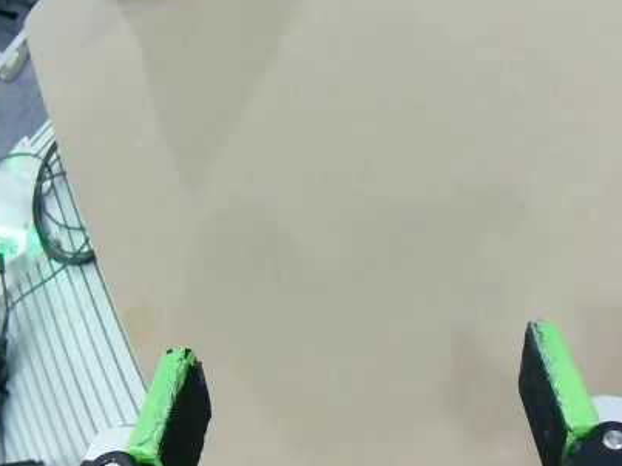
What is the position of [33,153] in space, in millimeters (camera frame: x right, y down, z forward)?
(-499, -141, 918)

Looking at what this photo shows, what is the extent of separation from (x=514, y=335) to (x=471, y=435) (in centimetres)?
8.6

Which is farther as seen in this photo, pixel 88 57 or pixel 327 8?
pixel 88 57

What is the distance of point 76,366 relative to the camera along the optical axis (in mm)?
780

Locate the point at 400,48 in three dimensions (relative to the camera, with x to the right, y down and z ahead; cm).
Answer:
(8.4, -17.1, 50.0)

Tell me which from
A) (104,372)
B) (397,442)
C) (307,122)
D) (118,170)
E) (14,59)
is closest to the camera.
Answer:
(397,442)

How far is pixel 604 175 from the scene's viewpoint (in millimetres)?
405

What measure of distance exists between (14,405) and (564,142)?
0.894 m

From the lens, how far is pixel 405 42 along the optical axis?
49.9 centimetres

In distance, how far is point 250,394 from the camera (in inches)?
19.68

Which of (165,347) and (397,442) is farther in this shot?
(165,347)

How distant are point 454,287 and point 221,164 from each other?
263 mm

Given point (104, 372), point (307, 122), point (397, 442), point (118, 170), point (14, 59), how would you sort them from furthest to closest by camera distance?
1. point (14, 59)
2. point (104, 372)
3. point (118, 170)
4. point (307, 122)
5. point (397, 442)

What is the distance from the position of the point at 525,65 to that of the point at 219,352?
0.382 meters

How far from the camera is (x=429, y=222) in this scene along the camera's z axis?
1.509 ft

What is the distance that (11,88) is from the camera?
97.23 inches

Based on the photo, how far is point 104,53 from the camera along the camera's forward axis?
2.231ft

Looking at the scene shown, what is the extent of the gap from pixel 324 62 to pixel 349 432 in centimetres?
34.5

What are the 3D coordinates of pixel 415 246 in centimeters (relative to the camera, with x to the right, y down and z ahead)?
(8.7, 1.1, 46.1)

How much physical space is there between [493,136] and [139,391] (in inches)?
21.94

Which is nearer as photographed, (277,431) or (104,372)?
(277,431)

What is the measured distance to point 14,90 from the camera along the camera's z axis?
2.450 metres

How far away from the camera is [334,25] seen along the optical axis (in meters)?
0.535
